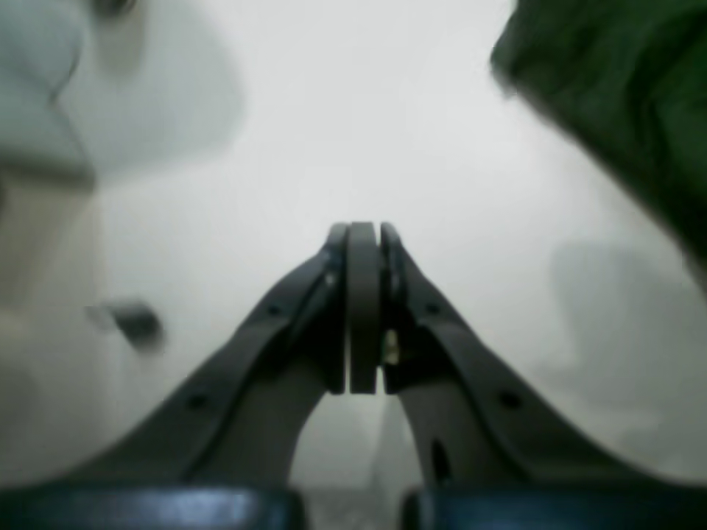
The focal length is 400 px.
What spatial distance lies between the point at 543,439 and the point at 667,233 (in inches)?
8.02

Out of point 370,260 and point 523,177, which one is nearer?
point 370,260

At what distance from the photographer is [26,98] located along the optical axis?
35.8 centimetres

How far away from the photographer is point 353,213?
266 millimetres

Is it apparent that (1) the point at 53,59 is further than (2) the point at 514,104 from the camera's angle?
Yes

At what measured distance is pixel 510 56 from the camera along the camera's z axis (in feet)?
0.73

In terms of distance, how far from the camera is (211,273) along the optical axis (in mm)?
314

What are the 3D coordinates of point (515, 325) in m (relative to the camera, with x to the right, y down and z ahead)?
(0.094, 0.035, 0.231)

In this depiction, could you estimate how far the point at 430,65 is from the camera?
0.801 ft

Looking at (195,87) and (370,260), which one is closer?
(370,260)

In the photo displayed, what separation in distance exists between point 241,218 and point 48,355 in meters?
0.27

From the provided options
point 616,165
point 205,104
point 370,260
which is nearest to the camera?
point 370,260

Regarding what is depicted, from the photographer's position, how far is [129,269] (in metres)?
0.35

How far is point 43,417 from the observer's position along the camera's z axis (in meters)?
0.39

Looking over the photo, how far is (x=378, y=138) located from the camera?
259mm

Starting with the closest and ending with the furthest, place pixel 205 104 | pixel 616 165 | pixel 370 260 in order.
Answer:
pixel 370 260 < pixel 616 165 < pixel 205 104

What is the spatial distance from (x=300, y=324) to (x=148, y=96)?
13.31 inches

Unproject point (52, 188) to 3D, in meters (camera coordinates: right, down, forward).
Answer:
(-0.292, -0.075, 0.392)

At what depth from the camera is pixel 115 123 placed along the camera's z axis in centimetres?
35.6

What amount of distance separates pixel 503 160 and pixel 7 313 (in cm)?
50.5

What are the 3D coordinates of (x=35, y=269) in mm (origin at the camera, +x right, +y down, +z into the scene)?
(-320, 5, 405)

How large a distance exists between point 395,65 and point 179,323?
0.830 ft

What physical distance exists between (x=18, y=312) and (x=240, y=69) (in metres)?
0.35
